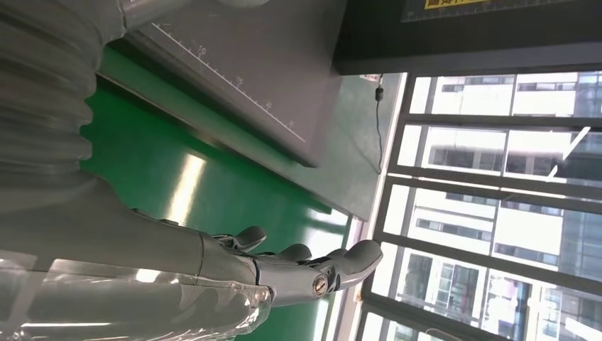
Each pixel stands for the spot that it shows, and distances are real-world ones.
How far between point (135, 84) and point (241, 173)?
17.6 centimetres

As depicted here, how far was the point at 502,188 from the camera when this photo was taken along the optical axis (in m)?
2.267

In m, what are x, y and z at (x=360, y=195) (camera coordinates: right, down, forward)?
(0.124, 0.041, 0.623)

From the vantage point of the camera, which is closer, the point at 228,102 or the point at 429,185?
the point at 228,102

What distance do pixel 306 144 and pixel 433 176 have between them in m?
2.395

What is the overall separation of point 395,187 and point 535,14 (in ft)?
7.925

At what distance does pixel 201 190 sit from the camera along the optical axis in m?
0.339

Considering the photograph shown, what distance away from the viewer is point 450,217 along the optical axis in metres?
2.361

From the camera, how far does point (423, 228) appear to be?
2.423 meters

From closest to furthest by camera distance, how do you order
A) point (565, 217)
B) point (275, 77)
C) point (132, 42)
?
point (132, 42) → point (275, 77) → point (565, 217)

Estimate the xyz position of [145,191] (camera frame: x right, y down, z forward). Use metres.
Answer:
(-0.145, 0.016, 0.287)

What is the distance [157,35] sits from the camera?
0.205 meters

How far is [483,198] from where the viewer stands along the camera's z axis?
90.70 inches

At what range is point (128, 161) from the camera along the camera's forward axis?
268mm

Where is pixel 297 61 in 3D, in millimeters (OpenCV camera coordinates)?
(-3, -126, 339)

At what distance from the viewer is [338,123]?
48.1 centimetres

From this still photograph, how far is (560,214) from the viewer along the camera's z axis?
2067mm

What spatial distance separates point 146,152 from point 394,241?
2.458 metres

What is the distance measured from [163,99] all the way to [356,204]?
0.452 meters

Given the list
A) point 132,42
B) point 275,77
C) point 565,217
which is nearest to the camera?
point 132,42

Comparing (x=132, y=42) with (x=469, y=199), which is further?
(x=469, y=199)

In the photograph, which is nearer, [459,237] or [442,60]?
[442,60]

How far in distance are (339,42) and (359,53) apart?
36 mm
